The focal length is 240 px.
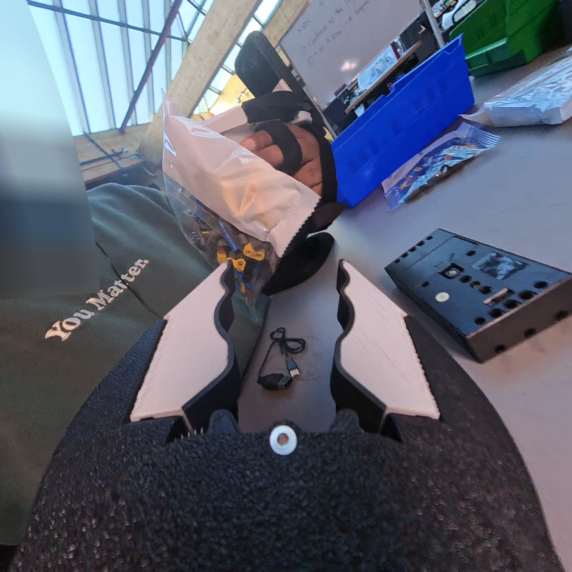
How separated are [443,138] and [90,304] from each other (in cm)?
50.2

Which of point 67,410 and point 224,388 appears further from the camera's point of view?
point 67,410

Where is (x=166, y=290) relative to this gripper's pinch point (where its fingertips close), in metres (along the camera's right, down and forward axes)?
(-0.144, 0.020, 0.135)

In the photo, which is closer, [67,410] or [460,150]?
[67,410]

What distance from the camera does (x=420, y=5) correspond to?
1695 mm

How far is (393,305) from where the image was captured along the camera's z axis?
0.097 meters

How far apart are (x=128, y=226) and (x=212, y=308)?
302 millimetres

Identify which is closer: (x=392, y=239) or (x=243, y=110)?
(x=243, y=110)

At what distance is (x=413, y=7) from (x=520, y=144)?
2.427 meters

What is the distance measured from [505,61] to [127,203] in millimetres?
663

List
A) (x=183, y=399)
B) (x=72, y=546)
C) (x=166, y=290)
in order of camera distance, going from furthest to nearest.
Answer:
(x=166, y=290), (x=183, y=399), (x=72, y=546)

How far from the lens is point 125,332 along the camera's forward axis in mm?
237

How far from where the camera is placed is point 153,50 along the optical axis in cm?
442.3

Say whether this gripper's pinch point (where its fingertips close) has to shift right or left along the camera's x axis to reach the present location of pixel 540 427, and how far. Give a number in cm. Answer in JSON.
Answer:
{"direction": "right", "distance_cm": 11.0}

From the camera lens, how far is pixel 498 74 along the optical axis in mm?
440

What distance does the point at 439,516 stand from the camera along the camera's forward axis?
42 millimetres

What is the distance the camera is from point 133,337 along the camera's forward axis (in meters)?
0.239

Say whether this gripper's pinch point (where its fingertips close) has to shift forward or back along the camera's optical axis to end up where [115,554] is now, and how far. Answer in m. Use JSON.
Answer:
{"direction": "back", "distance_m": 0.115}

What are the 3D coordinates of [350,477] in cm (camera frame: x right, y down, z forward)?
(1.2, 3.7, 4.6)

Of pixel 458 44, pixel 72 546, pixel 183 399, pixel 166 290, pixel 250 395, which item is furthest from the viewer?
pixel 458 44

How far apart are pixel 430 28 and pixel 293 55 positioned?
50.58 inches

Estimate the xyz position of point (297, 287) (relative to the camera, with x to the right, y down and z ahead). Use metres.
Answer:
(0.018, 0.003, 0.389)

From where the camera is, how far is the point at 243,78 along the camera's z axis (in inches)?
10.65

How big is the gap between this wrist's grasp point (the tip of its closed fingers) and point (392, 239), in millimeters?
196

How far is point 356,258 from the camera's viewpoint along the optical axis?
0.321m

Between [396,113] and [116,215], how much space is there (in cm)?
46.4

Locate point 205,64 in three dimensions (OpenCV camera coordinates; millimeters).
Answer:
(-1492, -4112, 4461)
